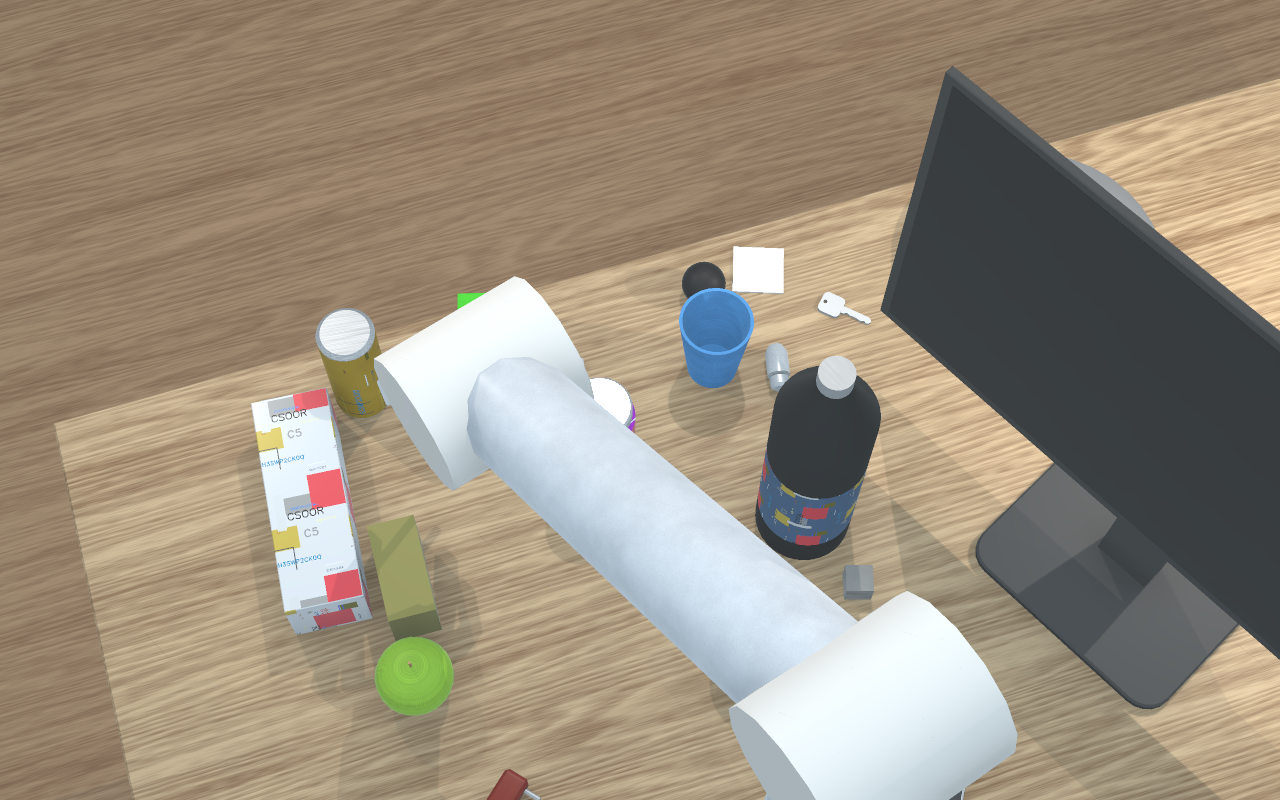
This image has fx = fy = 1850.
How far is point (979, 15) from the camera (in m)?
2.756
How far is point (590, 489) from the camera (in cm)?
114.9
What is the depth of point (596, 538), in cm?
113.7
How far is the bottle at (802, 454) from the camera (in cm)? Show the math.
Physical size ≈ 8.4 cm
Edge pixels: (766, 447), (866, 467)
Size in the image = sqrt((866 - 766)^2 + (467 - 447)^2) = 102 px
Depth = focal length * physical size / size in the image = 1850 * 8.4 / 102 = 152.4 cm
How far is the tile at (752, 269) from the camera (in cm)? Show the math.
Physical size ≈ 4.9 cm
Edge pixels: (733, 269), (783, 270)
Size in the image = sqrt((783 - 733)^2 + (270 - 269)^2) = 50 px
Depth = focal length * physical size / size in the image = 1850 * 4.9 / 50 = 181.3 cm
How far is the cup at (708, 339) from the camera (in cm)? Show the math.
Physical size ≈ 9.3 cm
Edge pixels: (693, 379), (729, 290)
Size in the image = sqrt((729 - 693)^2 + (379 - 290)^2) = 96 px
Depth = focal length * physical size / size in the image = 1850 * 9.3 / 96 = 179.2 cm
